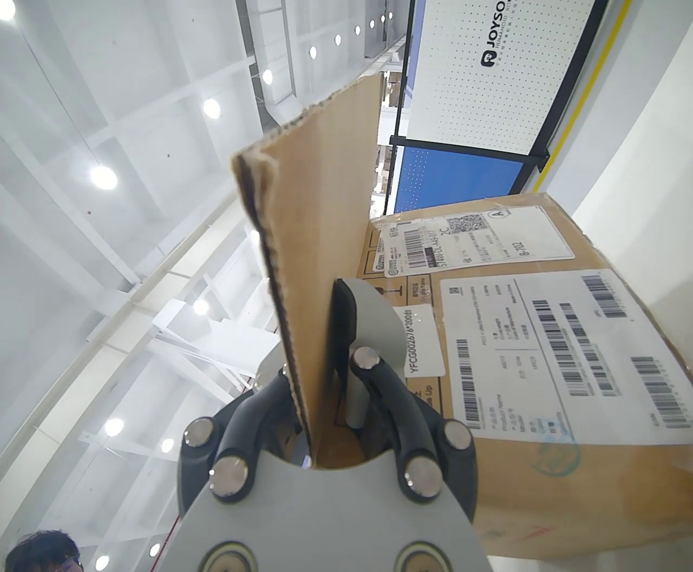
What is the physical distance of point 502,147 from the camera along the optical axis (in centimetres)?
185.4

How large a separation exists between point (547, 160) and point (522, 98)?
0.472 m

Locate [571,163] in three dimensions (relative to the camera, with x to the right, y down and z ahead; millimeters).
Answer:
(1422, -784, 1411)

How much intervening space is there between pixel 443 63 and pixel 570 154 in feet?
3.255

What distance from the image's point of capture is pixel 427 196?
2.384 meters

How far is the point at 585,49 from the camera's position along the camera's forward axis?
1269 millimetres

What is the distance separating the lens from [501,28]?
135.3 cm

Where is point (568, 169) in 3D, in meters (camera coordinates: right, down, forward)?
(1.420, -0.758, 1.436)

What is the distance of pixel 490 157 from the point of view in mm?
1936

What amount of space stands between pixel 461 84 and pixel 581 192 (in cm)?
105.9

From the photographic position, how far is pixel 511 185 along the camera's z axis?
204.0cm

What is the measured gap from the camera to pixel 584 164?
1281mm

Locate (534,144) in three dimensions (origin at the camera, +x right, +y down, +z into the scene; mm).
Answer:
(1472, -1103, 1759)

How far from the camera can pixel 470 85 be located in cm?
163.5

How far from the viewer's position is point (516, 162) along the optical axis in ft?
6.226
